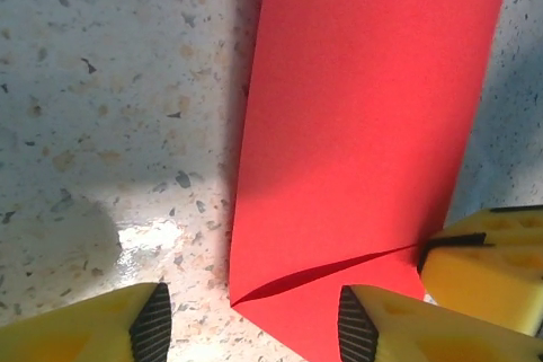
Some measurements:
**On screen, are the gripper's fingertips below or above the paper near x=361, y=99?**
Below

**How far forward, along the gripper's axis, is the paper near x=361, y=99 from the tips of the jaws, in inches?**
About 2.0 inches

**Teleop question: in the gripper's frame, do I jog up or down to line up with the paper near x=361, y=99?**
Up

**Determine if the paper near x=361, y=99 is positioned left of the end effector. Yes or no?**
No

